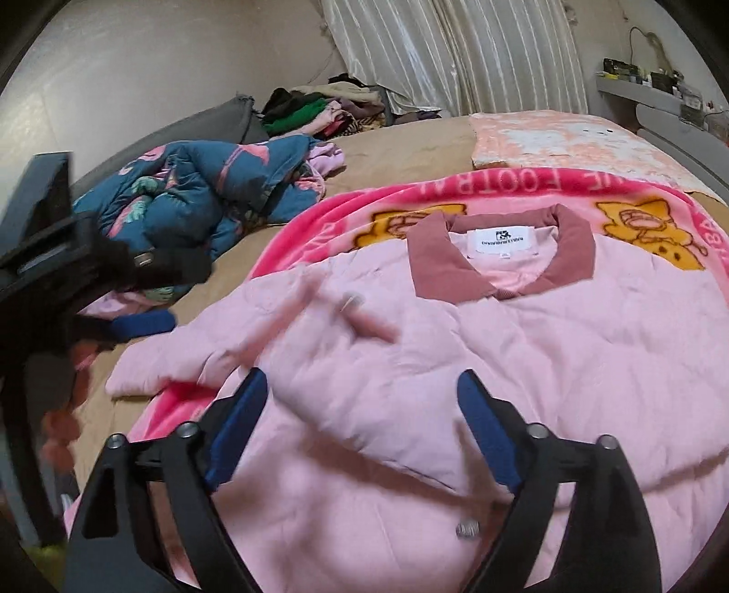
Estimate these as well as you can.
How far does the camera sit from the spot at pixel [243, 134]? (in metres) 1.52 m.
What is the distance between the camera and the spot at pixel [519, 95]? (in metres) 1.64 m.
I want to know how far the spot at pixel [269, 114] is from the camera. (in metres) 1.66 m.
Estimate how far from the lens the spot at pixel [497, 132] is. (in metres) 0.78 m.
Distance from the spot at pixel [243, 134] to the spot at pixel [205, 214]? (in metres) 1.31 m.
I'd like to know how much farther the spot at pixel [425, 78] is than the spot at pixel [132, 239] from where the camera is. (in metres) 1.31 m.
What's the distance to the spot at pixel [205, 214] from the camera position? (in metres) 0.64 m.
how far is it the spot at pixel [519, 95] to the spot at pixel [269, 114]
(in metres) 2.07 m.
